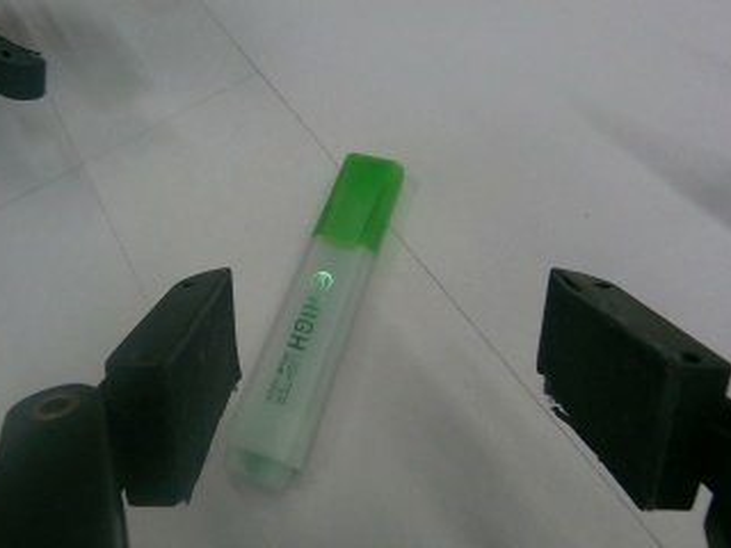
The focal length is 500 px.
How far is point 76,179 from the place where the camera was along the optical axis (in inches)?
8.37

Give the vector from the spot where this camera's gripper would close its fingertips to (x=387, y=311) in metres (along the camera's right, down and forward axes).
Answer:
(0.003, 0.007, 0.061)

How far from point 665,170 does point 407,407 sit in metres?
0.13

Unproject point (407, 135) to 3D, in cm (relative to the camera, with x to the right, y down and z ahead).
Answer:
(1.8, -5.8, 21.0)

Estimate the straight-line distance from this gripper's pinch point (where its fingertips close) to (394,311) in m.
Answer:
0.06

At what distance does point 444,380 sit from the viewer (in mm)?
162

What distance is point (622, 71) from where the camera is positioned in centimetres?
21.7

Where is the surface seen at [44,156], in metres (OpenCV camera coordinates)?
(-0.147, -0.054, 0.220)

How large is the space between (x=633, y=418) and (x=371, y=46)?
8.29 inches

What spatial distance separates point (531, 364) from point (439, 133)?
0.334 ft

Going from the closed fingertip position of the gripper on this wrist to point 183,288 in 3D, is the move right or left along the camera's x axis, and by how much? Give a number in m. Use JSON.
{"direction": "left", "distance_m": 0.037}

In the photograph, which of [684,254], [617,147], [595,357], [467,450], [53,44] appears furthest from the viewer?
[53,44]

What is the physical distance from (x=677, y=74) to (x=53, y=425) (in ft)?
0.83

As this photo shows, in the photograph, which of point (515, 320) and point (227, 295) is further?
point (515, 320)

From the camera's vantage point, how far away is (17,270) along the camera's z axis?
19.3cm

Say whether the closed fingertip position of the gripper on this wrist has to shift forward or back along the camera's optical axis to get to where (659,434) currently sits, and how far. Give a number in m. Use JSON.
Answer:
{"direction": "back", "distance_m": 0.041}

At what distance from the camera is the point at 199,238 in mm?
194

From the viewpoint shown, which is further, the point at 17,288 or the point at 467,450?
the point at 17,288

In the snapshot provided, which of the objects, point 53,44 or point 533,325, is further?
point 53,44

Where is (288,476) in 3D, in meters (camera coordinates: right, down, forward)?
(-0.023, 0.060, 0.146)

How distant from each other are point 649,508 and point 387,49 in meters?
0.22

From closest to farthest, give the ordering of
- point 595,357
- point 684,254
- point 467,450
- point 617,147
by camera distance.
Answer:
point 595,357 < point 467,450 < point 684,254 < point 617,147

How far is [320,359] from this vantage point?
0.15m

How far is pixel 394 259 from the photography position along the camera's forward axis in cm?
18.3

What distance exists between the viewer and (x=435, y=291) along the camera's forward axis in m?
0.18

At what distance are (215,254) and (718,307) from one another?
176mm

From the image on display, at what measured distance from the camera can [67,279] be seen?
0.19m
